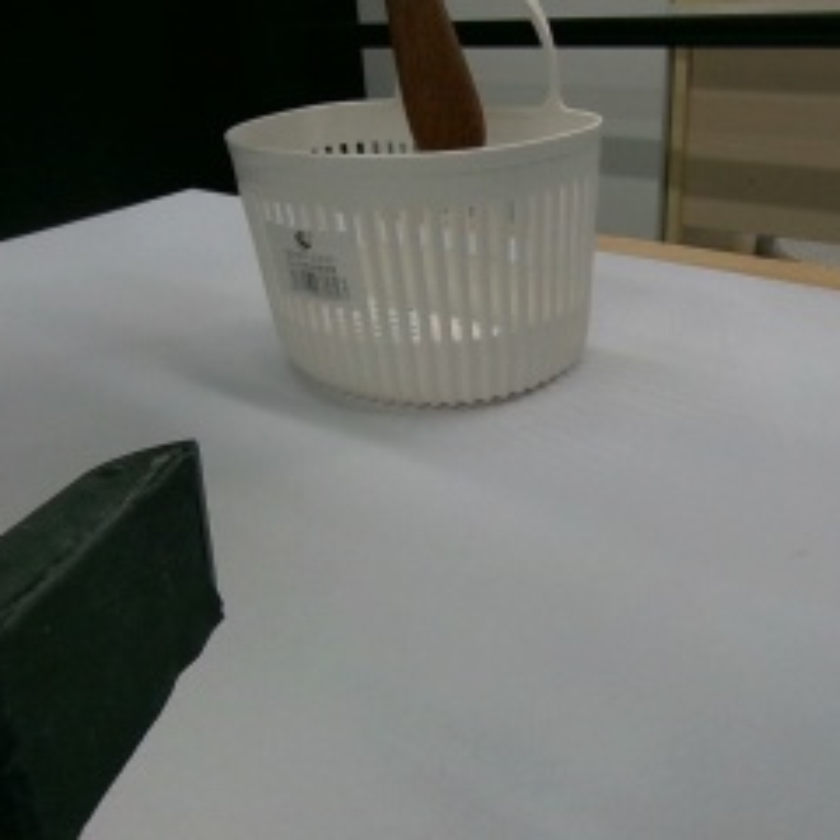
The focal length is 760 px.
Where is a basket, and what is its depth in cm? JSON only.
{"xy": [425, 250], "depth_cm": 27.5}
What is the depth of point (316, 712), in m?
0.184
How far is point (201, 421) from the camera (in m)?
0.311
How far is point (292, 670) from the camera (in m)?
0.196
